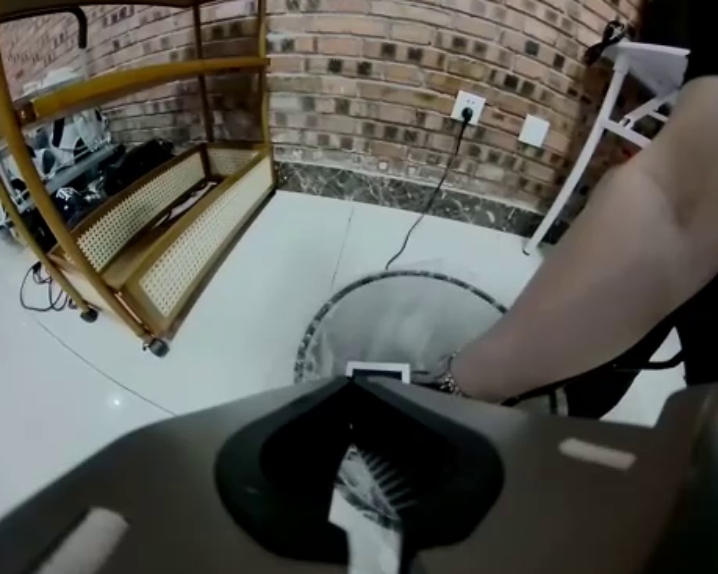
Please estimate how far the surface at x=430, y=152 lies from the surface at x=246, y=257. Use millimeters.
Roughly 649 mm in a straight line.
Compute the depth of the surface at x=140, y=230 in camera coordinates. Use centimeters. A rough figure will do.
The surface at x=140, y=230 sits about 49 cm away.
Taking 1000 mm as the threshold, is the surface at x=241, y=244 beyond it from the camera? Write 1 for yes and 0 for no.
0
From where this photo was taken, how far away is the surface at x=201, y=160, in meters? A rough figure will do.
It's 0.66 m away.
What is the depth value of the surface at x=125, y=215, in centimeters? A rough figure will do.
Its depth is about 43 cm.
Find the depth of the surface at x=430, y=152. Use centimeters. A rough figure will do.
About 68 cm from the camera.
